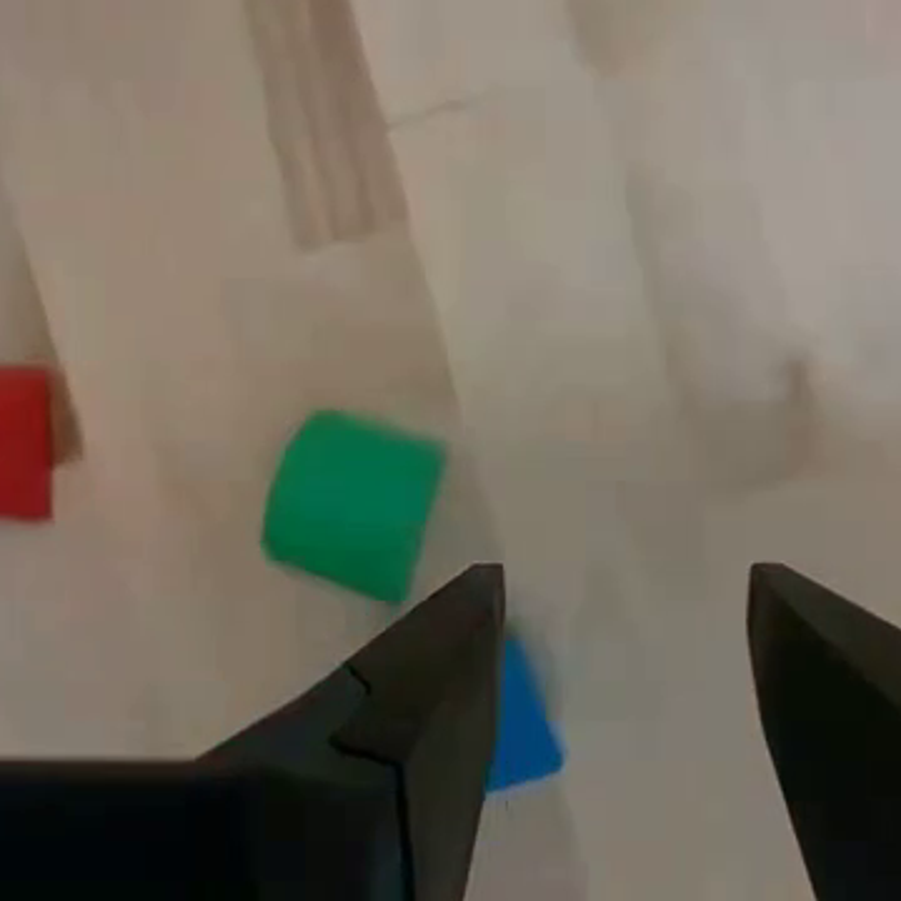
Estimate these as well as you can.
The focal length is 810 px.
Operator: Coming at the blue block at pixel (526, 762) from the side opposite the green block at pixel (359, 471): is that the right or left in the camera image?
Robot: right
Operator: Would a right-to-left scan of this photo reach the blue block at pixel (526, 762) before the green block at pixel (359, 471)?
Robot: yes
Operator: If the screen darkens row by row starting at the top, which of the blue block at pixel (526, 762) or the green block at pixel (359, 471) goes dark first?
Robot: the green block
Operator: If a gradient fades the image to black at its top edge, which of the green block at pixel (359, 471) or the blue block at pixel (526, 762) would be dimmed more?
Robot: the green block
